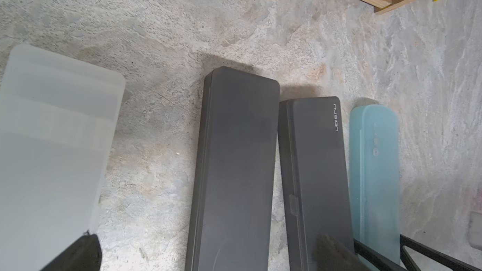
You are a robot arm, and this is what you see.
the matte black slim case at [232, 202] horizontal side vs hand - Right.
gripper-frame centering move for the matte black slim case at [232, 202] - Right: 2cm / down: 6cm.
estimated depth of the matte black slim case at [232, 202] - 19cm.
